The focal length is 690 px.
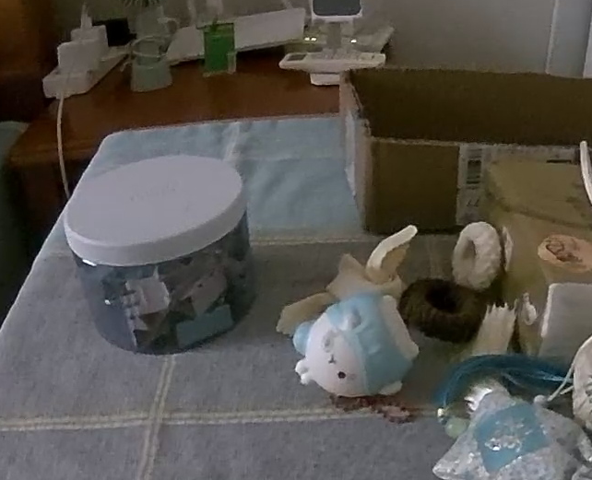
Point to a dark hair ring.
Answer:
[444,308]

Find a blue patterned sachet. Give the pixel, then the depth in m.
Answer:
(517, 455), 0.254 m

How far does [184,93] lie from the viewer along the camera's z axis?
88.2 cm

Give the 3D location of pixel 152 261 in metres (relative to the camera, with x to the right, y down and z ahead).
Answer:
(-0.069, 0.009, 0.329)

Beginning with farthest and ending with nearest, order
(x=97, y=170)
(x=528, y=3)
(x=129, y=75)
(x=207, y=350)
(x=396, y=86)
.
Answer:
(x=528, y=3), (x=129, y=75), (x=97, y=170), (x=396, y=86), (x=207, y=350)

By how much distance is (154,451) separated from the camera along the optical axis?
0.299m

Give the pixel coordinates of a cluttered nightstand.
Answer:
[223,50]

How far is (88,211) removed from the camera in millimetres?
355

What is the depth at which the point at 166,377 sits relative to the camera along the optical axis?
1.126ft

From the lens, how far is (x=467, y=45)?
1108 mm

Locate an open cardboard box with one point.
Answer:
(520, 144)

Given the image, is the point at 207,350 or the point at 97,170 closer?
the point at 207,350

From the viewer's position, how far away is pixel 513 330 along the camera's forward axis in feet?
1.105

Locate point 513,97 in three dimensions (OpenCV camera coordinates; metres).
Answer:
(0.168, -0.119, 0.523)

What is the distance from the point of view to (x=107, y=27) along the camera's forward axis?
97.1 cm

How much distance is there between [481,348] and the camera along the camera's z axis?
332 millimetres

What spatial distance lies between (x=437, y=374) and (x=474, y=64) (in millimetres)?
907

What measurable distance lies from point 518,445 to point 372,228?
20.9 centimetres

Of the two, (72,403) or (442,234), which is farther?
(442,234)

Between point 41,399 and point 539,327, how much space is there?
0.829 ft

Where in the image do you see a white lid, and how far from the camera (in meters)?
[156,205], 0.352 meters

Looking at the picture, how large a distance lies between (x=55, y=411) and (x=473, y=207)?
0.279 m
